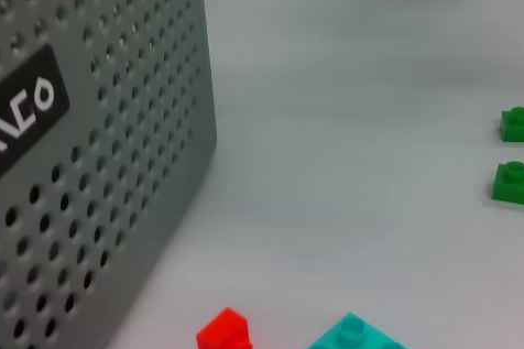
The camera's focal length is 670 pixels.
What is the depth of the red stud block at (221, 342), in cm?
22.3
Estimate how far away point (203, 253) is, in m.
0.281
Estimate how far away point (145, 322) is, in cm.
25.0
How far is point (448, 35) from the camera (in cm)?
45.5
